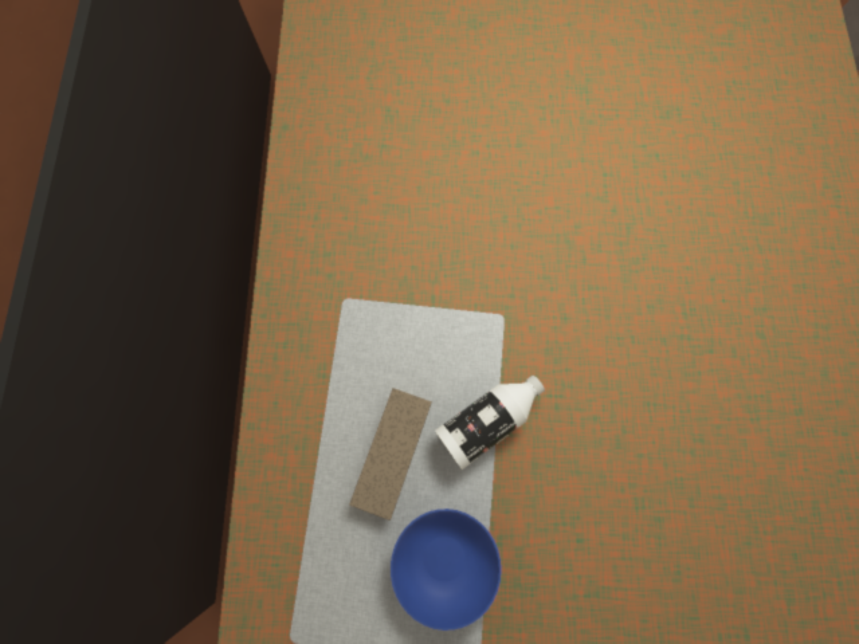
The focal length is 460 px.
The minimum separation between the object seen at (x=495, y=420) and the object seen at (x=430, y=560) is 56 millimetres.
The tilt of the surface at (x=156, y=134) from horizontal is 90°.
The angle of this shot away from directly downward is 13°.
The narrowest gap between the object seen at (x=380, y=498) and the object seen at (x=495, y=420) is 19 millimetres.
